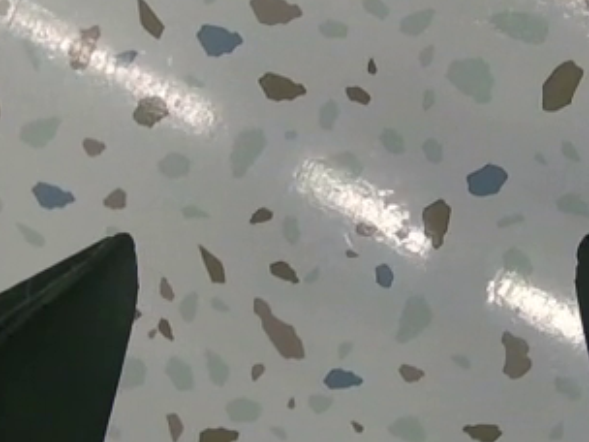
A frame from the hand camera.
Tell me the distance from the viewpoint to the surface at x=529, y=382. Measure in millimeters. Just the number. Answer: 306
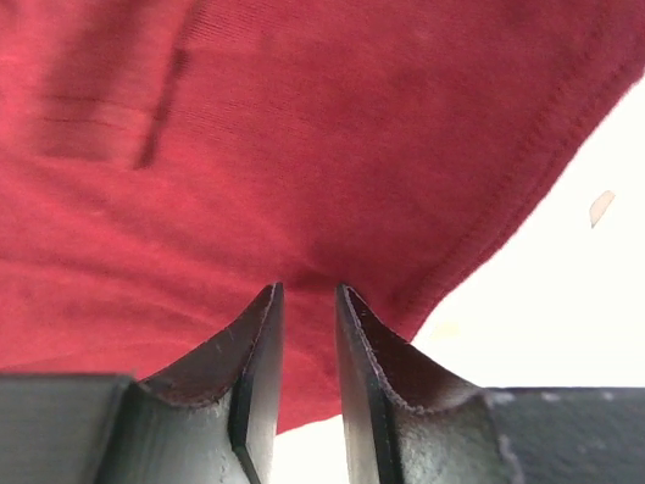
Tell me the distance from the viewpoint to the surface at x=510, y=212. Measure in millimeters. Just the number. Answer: 122
